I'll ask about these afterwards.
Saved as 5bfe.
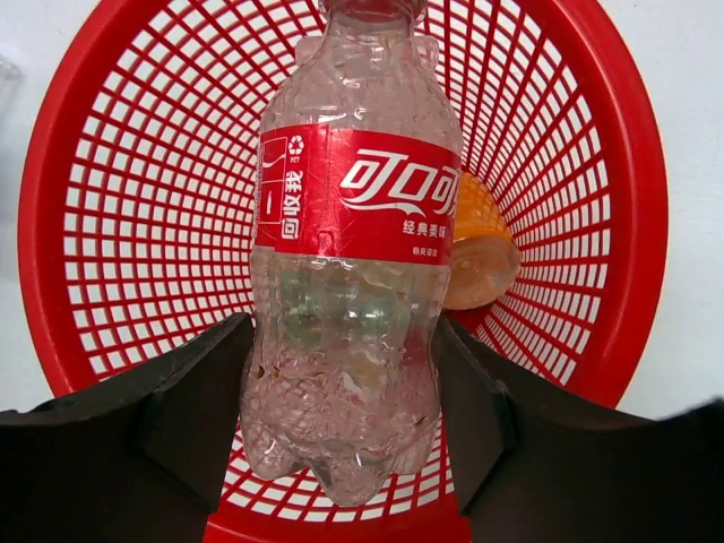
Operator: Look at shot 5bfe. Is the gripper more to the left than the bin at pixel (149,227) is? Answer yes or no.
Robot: no
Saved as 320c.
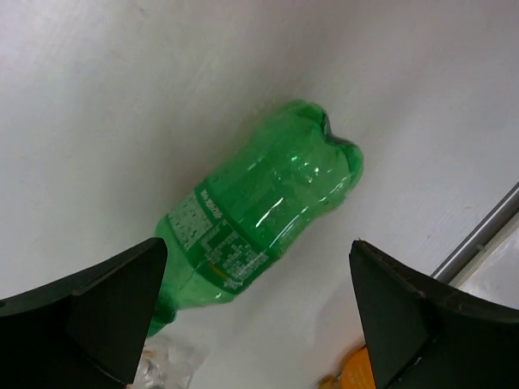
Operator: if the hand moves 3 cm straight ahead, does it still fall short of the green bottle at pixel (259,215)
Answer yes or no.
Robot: no
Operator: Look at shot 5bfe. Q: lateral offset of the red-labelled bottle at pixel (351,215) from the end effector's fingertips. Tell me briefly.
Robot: 0.3 cm to the right to line up with the red-labelled bottle at pixel (351,215).
